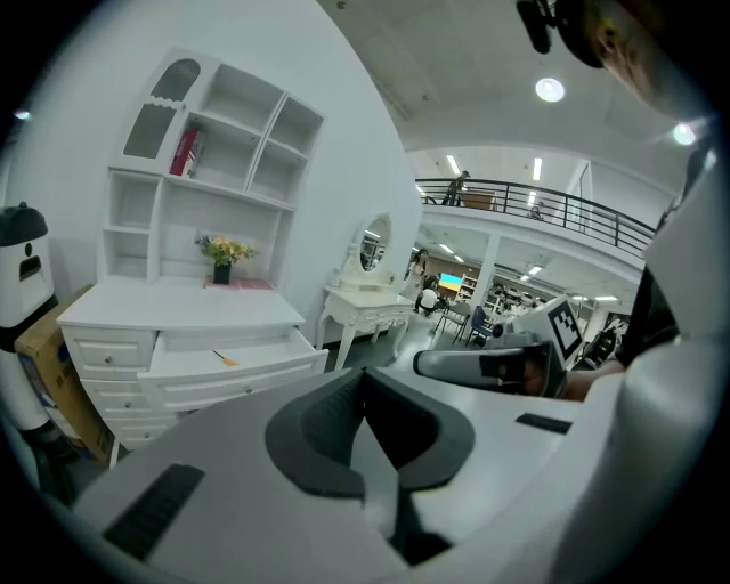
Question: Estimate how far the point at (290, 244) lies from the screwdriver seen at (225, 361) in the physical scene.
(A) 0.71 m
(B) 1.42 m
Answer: A

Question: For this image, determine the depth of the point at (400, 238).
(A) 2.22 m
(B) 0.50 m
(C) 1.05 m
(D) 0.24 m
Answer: A

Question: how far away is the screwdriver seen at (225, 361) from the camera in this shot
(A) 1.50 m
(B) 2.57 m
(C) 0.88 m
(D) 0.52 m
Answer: D

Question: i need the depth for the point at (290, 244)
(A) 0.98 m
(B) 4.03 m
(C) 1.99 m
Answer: A

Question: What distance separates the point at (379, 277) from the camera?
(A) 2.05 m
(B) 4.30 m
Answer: A

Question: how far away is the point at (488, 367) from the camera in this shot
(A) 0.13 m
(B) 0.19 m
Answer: A

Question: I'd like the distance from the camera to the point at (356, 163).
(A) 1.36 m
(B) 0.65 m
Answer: A

